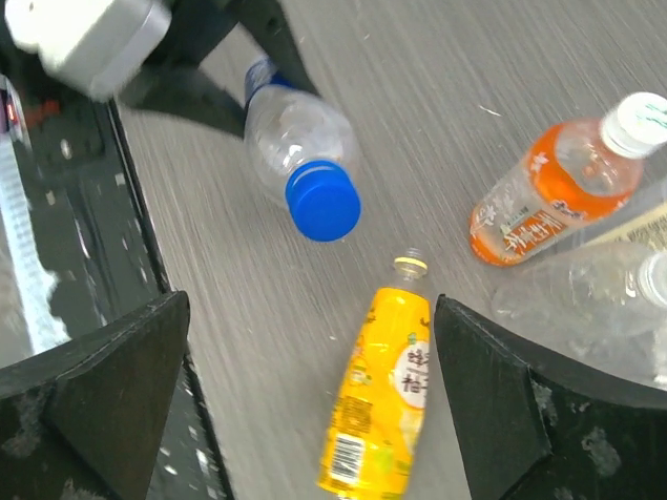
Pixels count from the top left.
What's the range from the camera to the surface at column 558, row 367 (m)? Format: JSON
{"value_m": 0.087}
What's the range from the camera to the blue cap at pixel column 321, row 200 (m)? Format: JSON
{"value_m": 0.189}
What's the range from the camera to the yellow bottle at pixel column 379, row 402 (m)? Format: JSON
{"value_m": 0.357}
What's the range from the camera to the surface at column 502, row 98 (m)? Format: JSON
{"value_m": 0.495}
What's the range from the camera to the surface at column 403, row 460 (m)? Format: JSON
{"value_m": 0.349}
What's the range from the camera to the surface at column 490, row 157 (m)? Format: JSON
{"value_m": 0.477}
